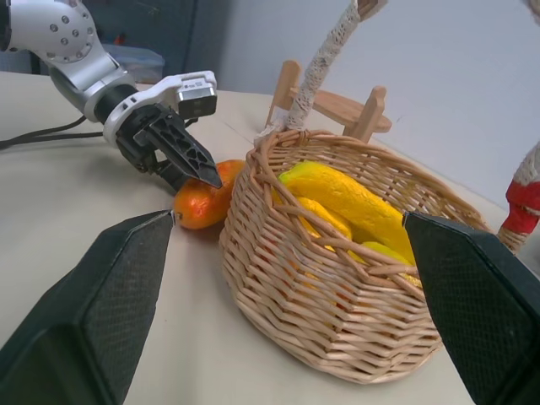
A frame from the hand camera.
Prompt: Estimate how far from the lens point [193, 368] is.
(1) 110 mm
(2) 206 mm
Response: 2

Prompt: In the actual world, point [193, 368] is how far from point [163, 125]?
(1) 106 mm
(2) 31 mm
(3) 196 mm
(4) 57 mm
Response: 3

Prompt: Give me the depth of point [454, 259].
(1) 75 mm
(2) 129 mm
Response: 1

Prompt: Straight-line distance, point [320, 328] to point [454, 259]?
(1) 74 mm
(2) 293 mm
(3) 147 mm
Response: 3

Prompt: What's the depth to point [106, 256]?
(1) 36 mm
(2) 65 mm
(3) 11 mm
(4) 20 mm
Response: 2

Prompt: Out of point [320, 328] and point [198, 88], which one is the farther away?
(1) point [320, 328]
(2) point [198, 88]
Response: 2

